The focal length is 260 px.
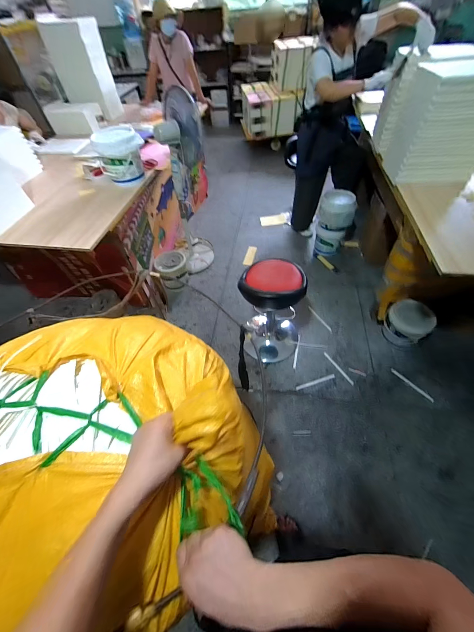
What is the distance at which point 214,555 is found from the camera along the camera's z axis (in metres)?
0.347

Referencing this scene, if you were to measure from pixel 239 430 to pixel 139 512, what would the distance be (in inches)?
9.38

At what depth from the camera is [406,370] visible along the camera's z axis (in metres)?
1.561

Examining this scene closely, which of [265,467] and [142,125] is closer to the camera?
[265,467]

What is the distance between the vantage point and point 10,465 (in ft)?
1.415

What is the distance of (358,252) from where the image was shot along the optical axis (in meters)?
2.010

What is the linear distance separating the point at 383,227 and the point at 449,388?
110.1 centimetres

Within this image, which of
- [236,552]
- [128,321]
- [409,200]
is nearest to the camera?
[236,552]

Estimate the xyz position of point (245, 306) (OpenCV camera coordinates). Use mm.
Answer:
(60, -71, 1915)

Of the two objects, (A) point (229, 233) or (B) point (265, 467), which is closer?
(B) point (265, 467)

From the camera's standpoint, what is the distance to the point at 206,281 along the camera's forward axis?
2.067 m

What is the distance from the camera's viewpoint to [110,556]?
1.020 feet

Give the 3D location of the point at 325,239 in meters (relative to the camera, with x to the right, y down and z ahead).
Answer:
(0.733, -0.633, 2.164)

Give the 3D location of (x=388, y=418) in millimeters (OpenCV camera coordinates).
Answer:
(840, 571, 1446)

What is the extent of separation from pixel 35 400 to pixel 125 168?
141.4 centimetres

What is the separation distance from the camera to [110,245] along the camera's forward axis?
1.515 metres

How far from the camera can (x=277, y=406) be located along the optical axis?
151.4 cm

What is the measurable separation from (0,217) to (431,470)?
8.136ft

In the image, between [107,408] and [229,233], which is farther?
[229,233]

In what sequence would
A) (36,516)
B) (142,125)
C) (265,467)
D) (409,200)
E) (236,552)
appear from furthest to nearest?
(142,125), (409,200), (265,467), (36,516), (236,552)

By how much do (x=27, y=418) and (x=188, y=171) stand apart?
86.96 inches

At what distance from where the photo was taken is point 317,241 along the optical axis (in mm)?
2198

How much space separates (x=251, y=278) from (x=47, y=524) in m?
1.235
